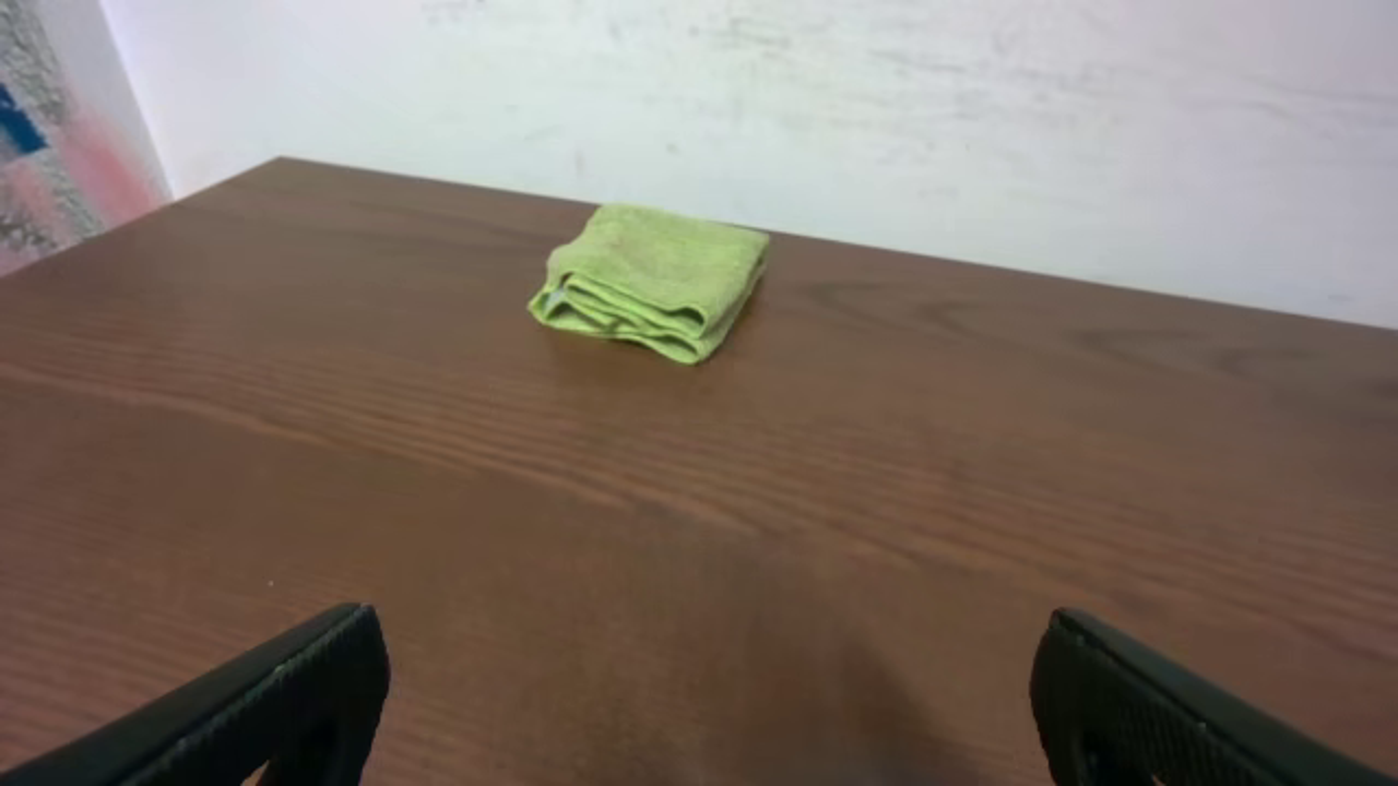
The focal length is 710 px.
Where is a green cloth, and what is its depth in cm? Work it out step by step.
Pixel: (658, 271)
Endpoints: (553, 251), (740, 303)
Size in the image = √((740 - 553)² + (303 - 251)²) = 194 px
Actual size ≈ 12.9 cm
Depth = focal length × actual size / size in the image = 710 × 12.9 / 194 = 47.2 cm
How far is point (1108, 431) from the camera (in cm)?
41.4
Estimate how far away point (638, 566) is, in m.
0.309
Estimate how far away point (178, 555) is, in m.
0.295
